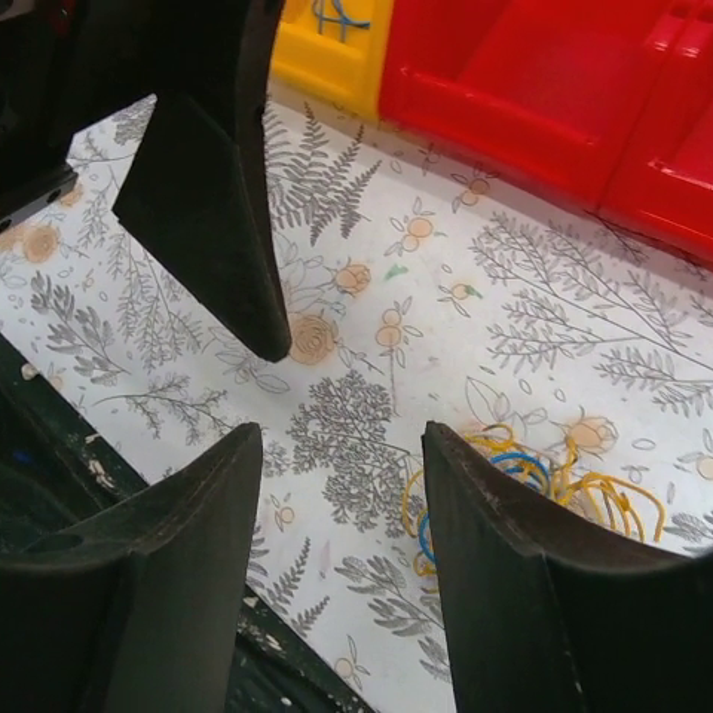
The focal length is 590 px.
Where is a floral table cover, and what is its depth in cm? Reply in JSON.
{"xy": [453, 300], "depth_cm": 29.0}
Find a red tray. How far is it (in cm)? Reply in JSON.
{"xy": [539, 85], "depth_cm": 30.5}
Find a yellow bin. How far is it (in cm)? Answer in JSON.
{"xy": [331, 40], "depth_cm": 29.9}
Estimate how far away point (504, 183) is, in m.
0.298
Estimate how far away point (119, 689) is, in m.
0.065
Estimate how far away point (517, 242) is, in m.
0.288
